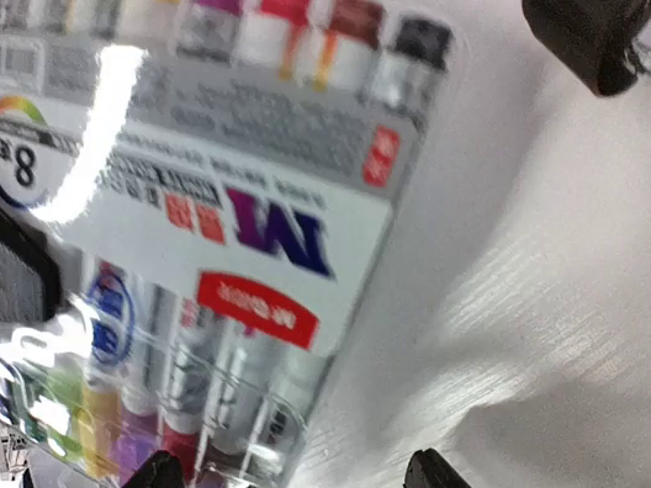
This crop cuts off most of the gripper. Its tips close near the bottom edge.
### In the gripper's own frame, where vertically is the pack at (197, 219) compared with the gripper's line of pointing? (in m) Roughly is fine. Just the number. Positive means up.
+0.06

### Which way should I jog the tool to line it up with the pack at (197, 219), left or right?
left

